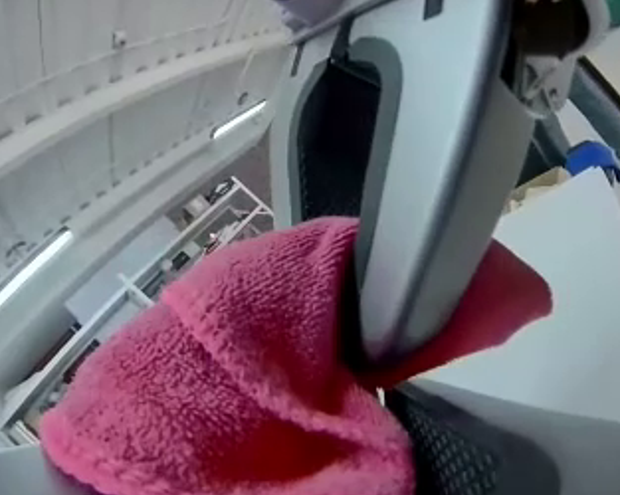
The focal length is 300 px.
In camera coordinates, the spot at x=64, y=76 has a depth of 156 cm.
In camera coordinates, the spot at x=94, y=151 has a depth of 244 cm.
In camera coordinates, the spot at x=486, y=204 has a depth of 7 cm.
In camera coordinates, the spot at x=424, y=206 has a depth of 7 cm.
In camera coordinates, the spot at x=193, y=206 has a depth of 344 cm.
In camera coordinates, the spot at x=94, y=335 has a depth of 265 cm.
